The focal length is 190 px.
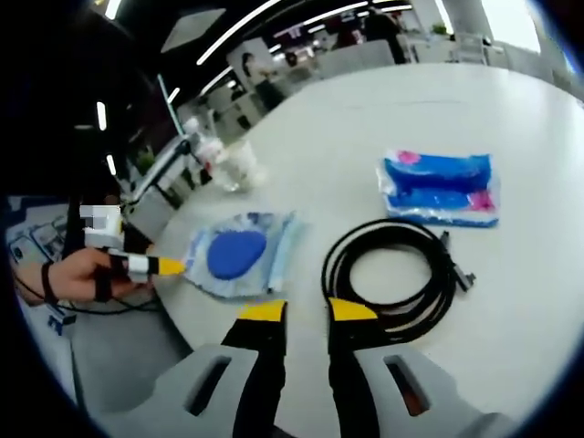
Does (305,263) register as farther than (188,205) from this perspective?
No

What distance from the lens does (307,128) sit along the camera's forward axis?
0.446 metres

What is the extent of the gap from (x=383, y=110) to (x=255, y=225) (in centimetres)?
35.3

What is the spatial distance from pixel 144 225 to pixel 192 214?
145.3 centimetres

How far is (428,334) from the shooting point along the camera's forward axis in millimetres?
98

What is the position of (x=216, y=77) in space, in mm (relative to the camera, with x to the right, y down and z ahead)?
(-1966, -3242, 3405)

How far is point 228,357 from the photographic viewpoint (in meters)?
0.051

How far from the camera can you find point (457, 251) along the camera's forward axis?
4.92 inches

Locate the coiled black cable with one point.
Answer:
(392,278)

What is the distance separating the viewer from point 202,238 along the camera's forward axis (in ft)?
1.011

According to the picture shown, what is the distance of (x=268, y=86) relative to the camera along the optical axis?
2.805m

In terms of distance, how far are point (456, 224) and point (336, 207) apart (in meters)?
0.139

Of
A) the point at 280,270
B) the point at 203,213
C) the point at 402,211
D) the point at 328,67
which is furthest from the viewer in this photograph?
the point at 328,67

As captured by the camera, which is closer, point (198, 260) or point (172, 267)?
point (172, 267)

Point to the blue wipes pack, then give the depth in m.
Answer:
[440, 189], 0.163 m

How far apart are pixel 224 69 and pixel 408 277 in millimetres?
5020

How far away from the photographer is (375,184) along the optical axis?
0.223 metres

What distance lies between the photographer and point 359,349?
60 mm

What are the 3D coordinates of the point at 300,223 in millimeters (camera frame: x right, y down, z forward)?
(1, 11, 235)
